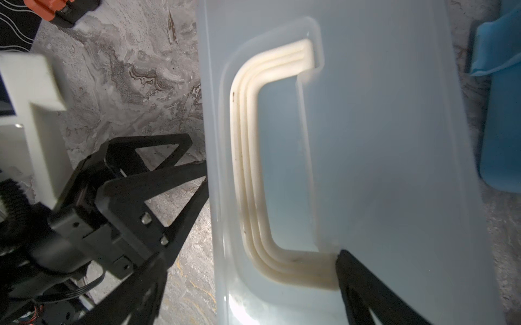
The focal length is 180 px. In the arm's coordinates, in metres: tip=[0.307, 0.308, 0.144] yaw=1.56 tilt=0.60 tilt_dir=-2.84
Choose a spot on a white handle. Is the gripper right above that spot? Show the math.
White handle: pixel (248, 169)
Going straight down, the gripper lands at: (276, 216)
Gap right in the picture ~ -0.006 m
Gap up in the picture ~ 0.047 m
Picture right, in the arm's axes = (cos(yaw), sin(yaw)) = (cos(1.56), sin(1.56)) = (0.011, 1.000)
Picture up, in the arm's axes = (-sin(yaw), cos(yaw)) = (-1.000, 0.011)
Move = gap right * picture right + gap up * picture up = -0.006 * (0.011, 1.000) + 0.047 * (-1.000, 0.011) = (-0.047, -0.005) m
New position = tip + move = (0.307, 0.308) + (-0.047, -0.005) = (0.260, 0.303) m
Distance to move = sqrt((-0.047)**2 + (-0.005)**2) = 0.047 m
Lined up (within 0.02 m)? 0.047 >= 0.02, so no
